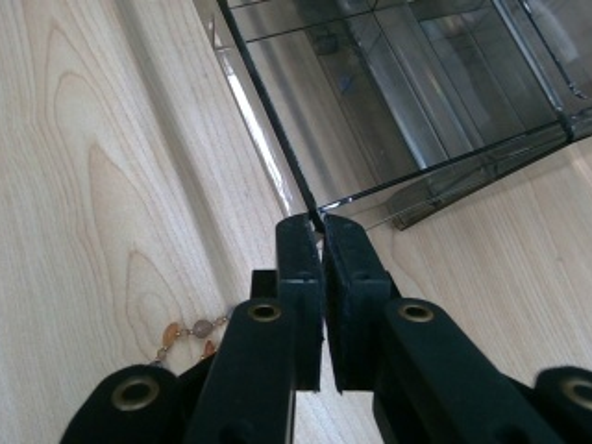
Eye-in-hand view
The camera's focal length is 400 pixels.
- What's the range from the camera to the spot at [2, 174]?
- Looks like 7.0 inches.
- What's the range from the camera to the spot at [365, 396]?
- Looks like 7.4 inches.
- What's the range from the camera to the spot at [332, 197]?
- Looks like 8.3 inches.
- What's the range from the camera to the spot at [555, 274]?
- Looks like 9.0 inches.
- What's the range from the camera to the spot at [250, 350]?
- Looks like 2.4 inches.
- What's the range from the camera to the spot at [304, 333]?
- Looks like 3.1 inches.
